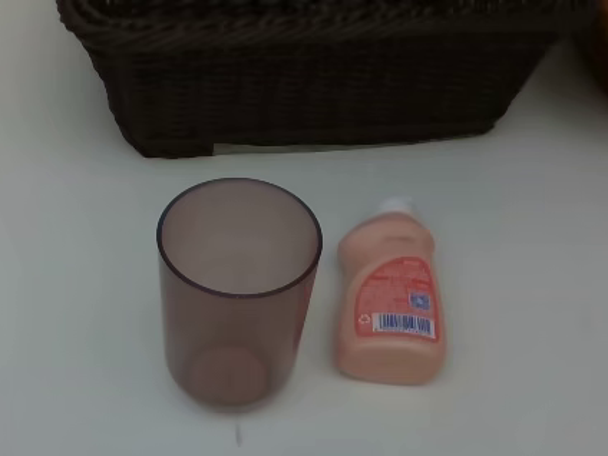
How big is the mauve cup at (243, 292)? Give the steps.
True span ≈ 10.5 cm
Opposite edges: (235, 178), (251, 403)
Apparent span = √((251 − 235)² + (403 − 178)²) = 226 px
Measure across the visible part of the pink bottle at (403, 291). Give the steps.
True span ≈ 4.7 cm
Opposite edges: (344, 291), (438, 291)
Apparent span = 438 − 344 = 94 px
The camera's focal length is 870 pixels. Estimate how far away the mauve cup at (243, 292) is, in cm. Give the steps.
Depth = focal length × true span ÷ apparent span = 870 × 10.5 ÷ 226 = 40.4 cm
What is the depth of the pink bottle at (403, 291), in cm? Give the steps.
Depth = focal length × true span ÷ apparent span = 870 × 4.7 ÷ 94 = 43.5 cm
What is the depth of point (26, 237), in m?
0.483
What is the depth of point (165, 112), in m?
0.493
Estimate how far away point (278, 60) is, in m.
0.467
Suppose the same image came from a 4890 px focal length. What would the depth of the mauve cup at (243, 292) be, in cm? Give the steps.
Depth = focal length × true span ÷ apparent span = 4890 × 10.5 ÷ 226 = 227.2 cm
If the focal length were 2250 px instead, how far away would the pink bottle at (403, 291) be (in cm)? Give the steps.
Depth = focal length × true span ÷ apparent span = 2250 × 4.7 ÷ 94 = 112.5 cm
